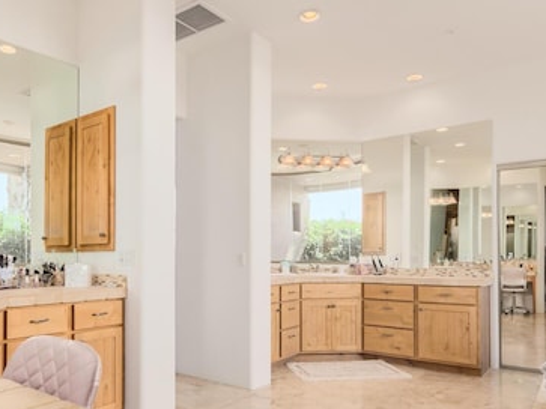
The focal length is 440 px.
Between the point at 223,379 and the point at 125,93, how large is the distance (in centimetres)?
243

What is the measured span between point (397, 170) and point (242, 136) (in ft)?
7.20

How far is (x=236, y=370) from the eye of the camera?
11.9 feet

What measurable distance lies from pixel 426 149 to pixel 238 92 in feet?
7.92

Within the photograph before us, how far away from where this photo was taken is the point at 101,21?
313 cm

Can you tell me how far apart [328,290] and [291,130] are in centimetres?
191

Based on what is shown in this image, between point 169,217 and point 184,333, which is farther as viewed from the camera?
point 184,333

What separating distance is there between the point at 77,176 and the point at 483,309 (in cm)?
382

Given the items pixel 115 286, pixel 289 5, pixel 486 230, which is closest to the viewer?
pixel 115 286

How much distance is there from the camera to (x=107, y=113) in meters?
2.99

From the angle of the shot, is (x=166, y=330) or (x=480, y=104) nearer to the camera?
(x=166, y=330)

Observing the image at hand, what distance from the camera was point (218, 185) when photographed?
12.9ft

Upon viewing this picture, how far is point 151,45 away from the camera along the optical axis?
291cm

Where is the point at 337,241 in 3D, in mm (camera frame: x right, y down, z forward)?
(749, 459, 5436)

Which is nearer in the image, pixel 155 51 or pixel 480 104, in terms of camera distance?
pixel 155 51

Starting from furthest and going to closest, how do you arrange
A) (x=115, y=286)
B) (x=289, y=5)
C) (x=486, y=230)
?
(x=486, y=230), (x=289, y=5), (x=115, y=286)

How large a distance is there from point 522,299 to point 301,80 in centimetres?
307

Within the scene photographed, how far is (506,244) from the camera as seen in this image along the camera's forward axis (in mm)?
4621

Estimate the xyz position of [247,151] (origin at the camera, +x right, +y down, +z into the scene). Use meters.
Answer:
(-0.23, -0.44, 3.78)

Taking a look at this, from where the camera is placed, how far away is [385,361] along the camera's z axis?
185 inches

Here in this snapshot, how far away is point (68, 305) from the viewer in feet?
8.17

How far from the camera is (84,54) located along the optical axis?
3218mm

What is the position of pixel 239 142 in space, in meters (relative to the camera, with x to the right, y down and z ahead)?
(-0.30, -0.52, 3.84)
